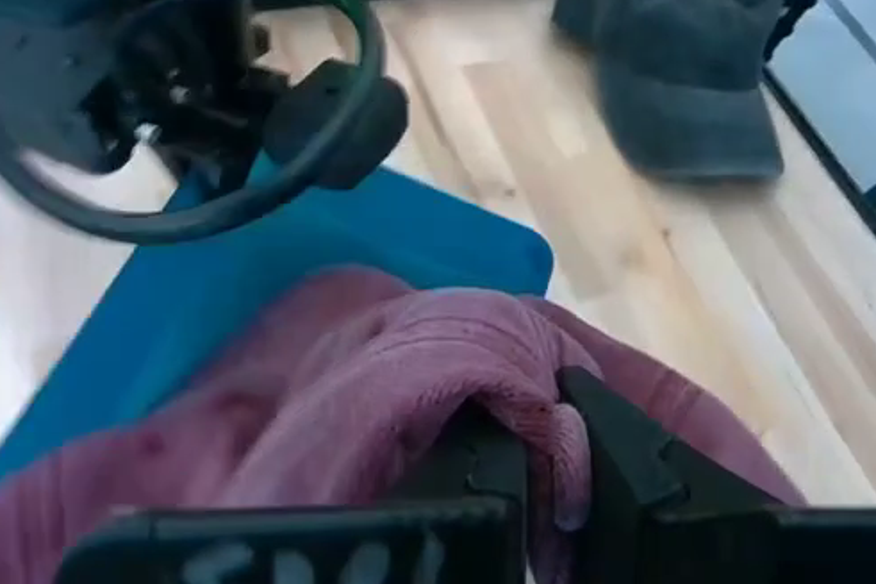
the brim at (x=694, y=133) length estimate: 14.1 centimeters.
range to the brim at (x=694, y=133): 43.1 centimeters.
